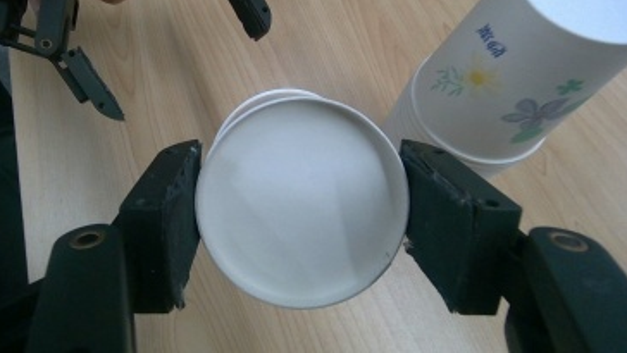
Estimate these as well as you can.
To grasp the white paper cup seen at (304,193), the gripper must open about 4.9cm.
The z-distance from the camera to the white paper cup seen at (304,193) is 8.7cm.
